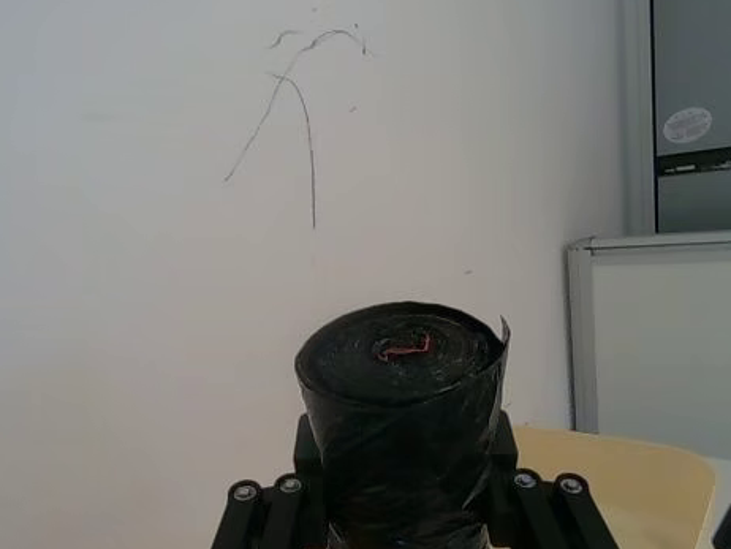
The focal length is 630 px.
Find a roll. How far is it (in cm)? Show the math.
Position in the image: (399, 389)
Edges: (315, 438), (494, 431)
Size in the image = sqrt((494 - 315)^2 + (438 - 431)^2) = 179 px
Real size ≈ 4.4 cm
Depth = focal length * real size / size in the image = 630 * 4.4 / 179 = 15.5 cm
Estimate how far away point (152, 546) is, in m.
0.372
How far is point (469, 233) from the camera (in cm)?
62.3
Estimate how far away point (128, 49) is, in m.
0.319
